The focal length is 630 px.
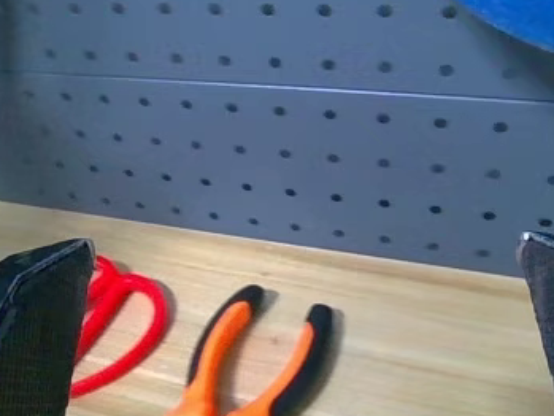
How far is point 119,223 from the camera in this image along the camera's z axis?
1.265 ft

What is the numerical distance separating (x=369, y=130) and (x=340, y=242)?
71 mm

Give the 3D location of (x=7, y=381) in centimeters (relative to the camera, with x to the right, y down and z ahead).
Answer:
(-3.0, 2.0, 6.8)

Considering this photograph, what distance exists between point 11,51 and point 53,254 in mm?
282

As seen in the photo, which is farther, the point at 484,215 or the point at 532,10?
the point at 484,215

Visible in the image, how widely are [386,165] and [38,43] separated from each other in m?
0.188

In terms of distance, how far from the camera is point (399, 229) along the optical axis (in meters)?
0.321

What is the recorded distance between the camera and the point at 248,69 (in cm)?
29.1

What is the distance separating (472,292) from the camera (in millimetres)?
303

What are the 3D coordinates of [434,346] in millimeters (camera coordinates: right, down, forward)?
(70, 62, 281)

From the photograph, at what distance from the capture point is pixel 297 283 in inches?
12.78

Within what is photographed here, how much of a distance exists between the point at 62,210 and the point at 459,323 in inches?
10.07

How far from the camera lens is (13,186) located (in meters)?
0.404

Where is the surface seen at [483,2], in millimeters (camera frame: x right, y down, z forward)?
(65, -65, 200)

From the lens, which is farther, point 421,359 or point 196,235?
point 196,235

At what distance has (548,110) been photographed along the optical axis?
260 mm

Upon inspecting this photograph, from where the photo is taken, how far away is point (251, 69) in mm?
291

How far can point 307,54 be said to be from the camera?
0.908 feet

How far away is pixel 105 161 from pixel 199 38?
0.111m

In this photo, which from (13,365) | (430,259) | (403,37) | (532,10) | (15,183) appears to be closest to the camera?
(13,365)

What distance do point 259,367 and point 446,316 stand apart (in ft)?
0.296

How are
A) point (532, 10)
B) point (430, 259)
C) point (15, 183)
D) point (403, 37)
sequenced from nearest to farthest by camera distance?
point (532, 10), point (403, 37), point (430, 259), point (15, 183)

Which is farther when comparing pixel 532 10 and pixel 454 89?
pixel 454 89
